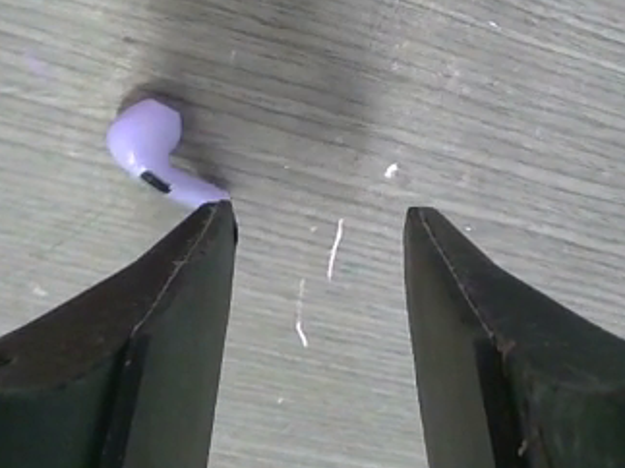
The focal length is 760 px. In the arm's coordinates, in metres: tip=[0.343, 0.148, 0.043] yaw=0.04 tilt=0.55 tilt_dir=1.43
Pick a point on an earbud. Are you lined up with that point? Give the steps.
Earbud: pixel (142, 136)
Going straight down, the gripper lands at: (305, 161)
Offset right in the picture ≈ -0.036 m
Offset up in the picture ≈ 0.010 m
Picture right, in the arm's axes = (cos(yaw), sin(yaw)) = (cos(0.04), sin(0.04)) = (0.999, 0.040)
Picture up, in the arm's axes = (-sin(yaw), cos(yaw)) = (-0.040, 0.999)
Move = offset right * picture right + offset up * picture up = -0.036 * (0.999, 0.040) + 0.010 * (-0.040, 0.999) = (-0.036, 0.009) m
Target = tip + move = (0.343, 0.148) + (-0.036, 0.009) = (0.307, 0.157) m
Distance to move = sqrt((-0.036)^2 + 0.009^2) = 0.037 m
Lined up (within 0.02 m)? 0.037 >= 0.02, so no
